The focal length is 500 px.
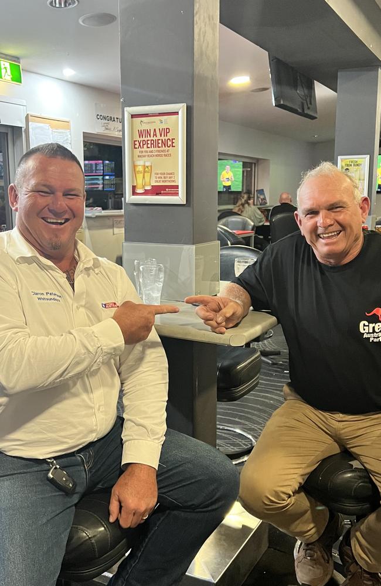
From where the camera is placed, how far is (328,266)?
1.66 metres

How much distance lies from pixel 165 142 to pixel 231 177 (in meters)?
8.82

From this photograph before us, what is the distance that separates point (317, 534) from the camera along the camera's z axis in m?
1.59

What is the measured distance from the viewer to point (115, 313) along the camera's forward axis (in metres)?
1.33

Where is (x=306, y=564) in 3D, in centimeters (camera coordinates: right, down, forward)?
(38, 88, 162)

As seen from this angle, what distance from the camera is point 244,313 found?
1.66 metres

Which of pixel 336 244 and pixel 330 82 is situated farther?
pixel 330 82

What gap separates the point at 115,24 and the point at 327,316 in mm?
3366

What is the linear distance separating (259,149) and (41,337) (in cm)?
1042

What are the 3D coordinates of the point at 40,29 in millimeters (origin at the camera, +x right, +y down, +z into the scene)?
(-1224, -2150, 4055)

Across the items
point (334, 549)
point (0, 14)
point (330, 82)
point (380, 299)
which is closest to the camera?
point (380, 299)

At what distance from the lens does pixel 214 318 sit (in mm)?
1462

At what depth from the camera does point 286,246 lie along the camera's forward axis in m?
1.77

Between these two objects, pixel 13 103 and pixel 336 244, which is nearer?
pixel 336 244

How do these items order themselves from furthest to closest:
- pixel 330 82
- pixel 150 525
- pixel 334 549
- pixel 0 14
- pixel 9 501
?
1. pixel 330 82
2. pixel 0 14
3. pixel 334 549
4. pixel 150 525
5. pixel 9 501

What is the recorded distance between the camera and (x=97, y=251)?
4094 millimetres

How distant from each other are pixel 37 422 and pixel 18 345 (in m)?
0.21

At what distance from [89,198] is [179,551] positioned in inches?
123

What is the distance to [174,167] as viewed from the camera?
180 cm

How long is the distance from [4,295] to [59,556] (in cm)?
61

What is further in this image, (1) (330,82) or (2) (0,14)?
(1) (330,82)

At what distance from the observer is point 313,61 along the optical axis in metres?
4.18

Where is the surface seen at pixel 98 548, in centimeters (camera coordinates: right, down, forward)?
(-21, 58, 113)
